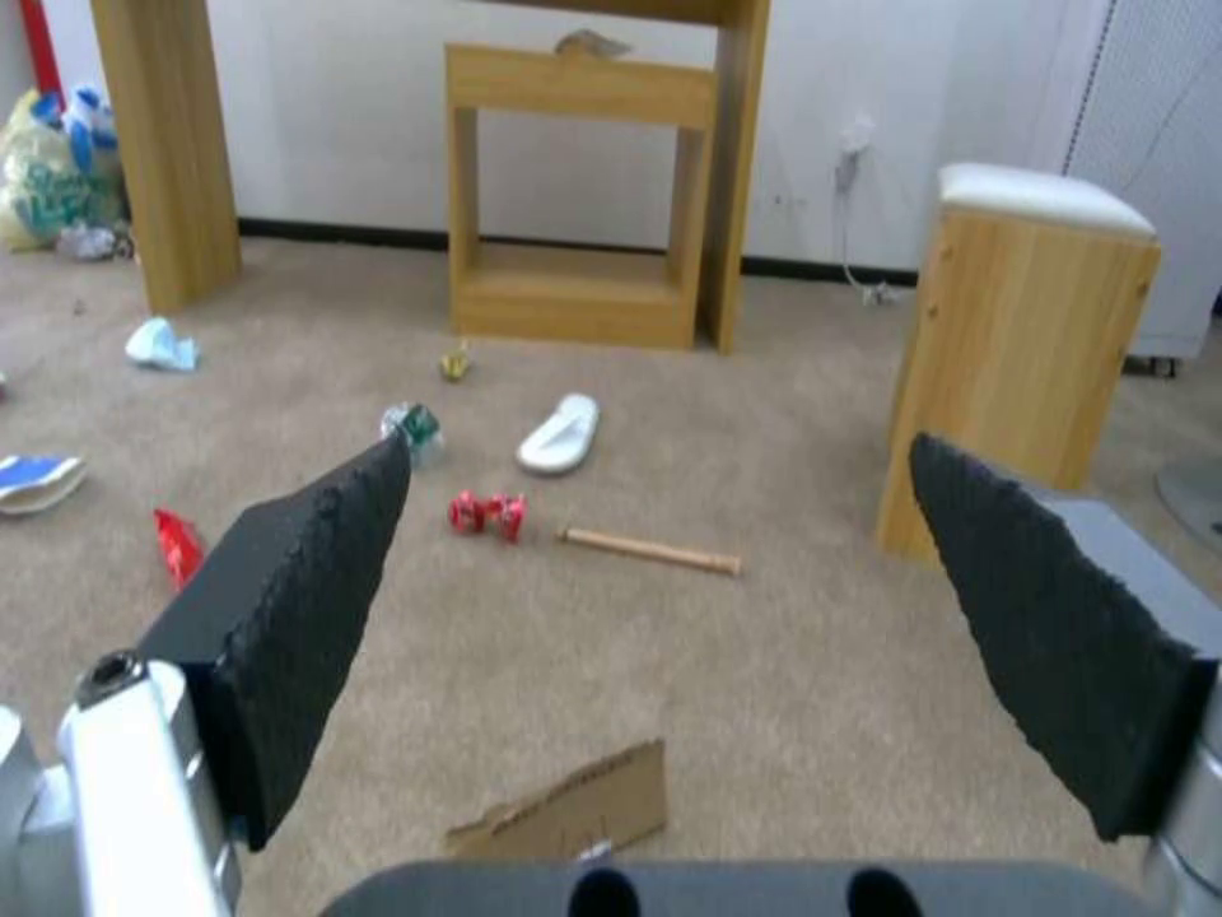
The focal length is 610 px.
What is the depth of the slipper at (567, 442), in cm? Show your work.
Physical size ≈ 9.2 cm
Edges: (546, 422), (584, 457)
Size in pixels = sqrt((584 - 546)^2 + (457 - 422)^2) = 52 px
Depth = focal length * physical size / size in pixels = 610 * 9.2 / 52 = 107.9 cm
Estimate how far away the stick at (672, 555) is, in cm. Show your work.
Physical size ≈ 26.5 cm
Edges: (558, 535), (741, 567)
Size in pixels = sqrt((741 - 558)^2 + (567 - 535)^2) = 186 px
Depth = focal length * physical size / size in pixels = 610 * 26.5 / 186 = 86.9 cm
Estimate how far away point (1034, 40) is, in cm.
151.2
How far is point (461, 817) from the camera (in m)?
0.572
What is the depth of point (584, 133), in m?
1.931
